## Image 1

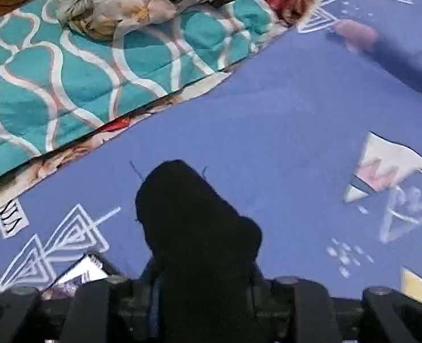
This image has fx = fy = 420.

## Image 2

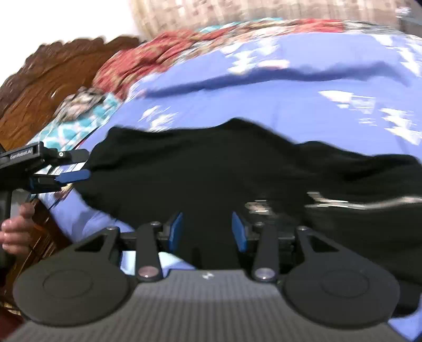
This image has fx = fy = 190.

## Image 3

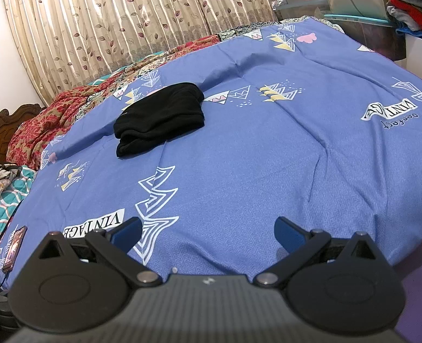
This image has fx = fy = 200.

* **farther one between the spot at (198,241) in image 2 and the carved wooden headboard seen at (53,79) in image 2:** The carved wooden headboard seen at (53,79) in image 2.
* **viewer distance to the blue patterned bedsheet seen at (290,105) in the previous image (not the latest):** 37.9 centimetres.
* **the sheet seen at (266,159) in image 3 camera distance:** 26.3 centimetres.
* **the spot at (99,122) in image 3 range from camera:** 66.0 centimetres.
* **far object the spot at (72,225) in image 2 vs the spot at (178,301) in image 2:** The spot at (72,225) in image 2.
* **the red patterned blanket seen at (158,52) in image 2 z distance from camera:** 89.4 centimetres.
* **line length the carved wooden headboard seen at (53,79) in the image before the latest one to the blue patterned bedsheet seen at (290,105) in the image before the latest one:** 109.8 centimetres.
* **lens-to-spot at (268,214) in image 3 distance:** 19.5 centimetres.
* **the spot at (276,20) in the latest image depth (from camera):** 108.5 centimetres.
